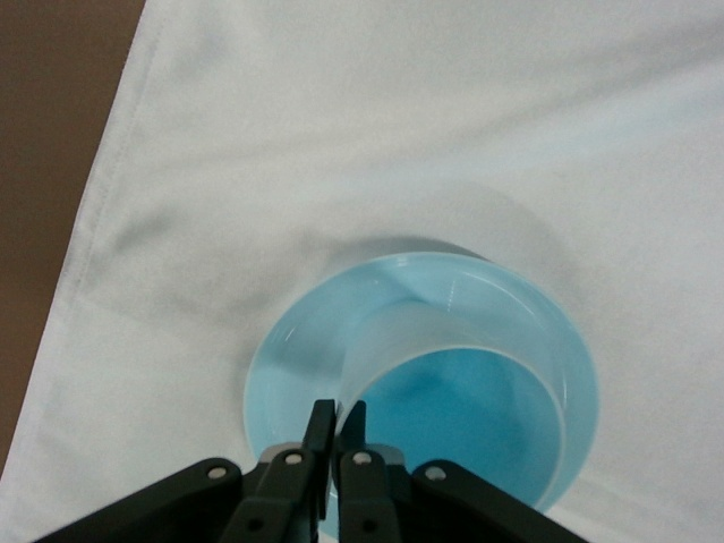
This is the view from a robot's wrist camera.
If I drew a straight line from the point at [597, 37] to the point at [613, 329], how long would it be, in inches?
5.4 in
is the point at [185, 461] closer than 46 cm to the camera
Yes
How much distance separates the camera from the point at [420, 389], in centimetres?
21.7 cm
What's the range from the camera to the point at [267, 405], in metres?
0.228 m
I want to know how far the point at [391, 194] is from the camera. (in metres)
0.208 m
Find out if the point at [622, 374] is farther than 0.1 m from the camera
Yes
